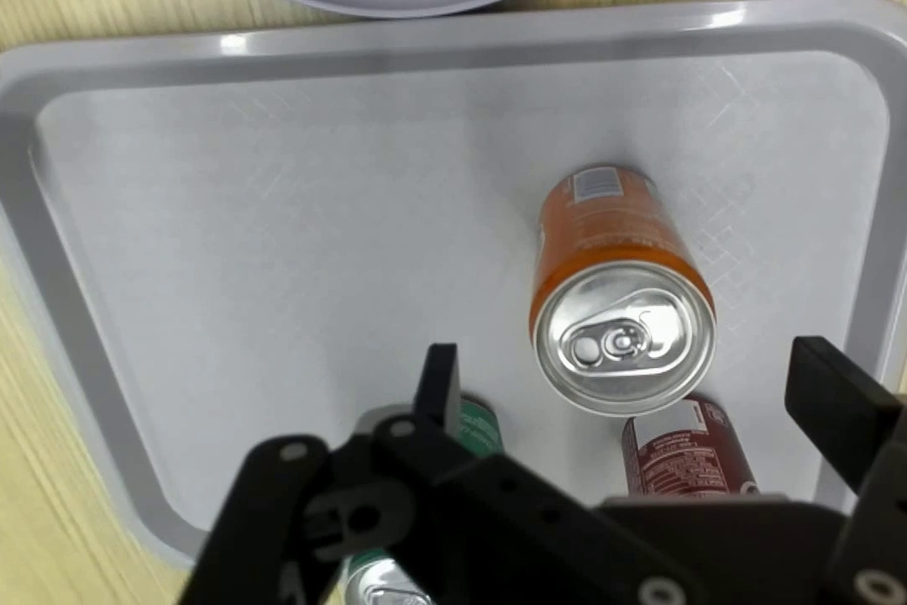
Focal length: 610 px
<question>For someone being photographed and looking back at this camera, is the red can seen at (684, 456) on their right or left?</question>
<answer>left</answer>
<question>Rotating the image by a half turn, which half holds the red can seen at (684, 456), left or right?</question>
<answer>left</answer>
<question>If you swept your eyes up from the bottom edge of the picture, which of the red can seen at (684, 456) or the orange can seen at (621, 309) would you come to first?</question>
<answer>the red can</answer>
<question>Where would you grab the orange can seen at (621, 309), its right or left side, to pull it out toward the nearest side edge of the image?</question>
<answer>right</answer>
